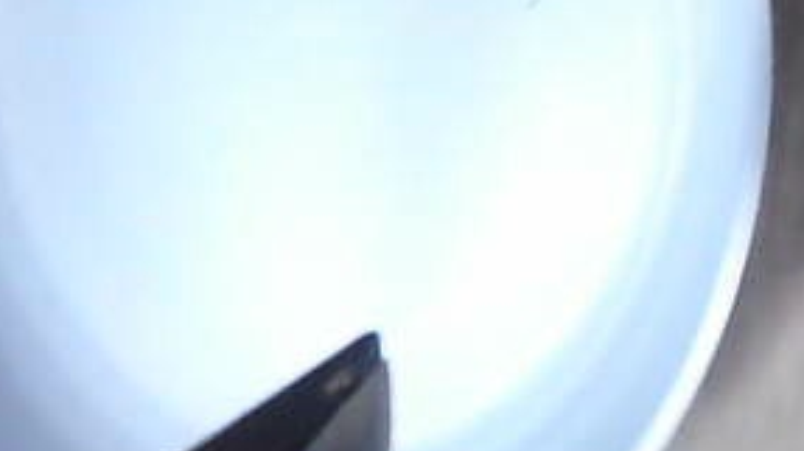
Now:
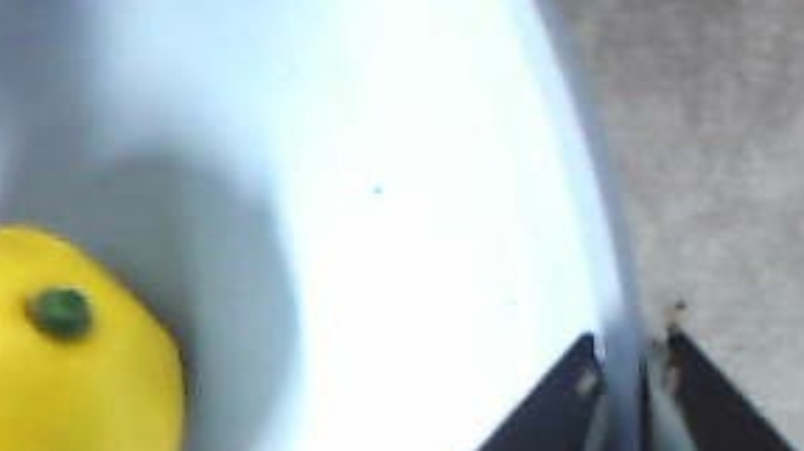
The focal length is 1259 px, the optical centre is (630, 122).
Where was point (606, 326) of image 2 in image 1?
moved
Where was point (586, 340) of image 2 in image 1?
on the gripper
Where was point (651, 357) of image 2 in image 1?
on the gripper
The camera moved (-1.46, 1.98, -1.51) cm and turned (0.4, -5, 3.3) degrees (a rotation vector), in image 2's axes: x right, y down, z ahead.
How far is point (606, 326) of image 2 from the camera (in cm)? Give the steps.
Match in image 1: it moved, so can't triangulate
Depth ≈ 11.9 cm
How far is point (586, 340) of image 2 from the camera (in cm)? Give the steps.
Match in image 1: it moves with the camera, so can't triangulate
Depth ≈ 12.7 cm
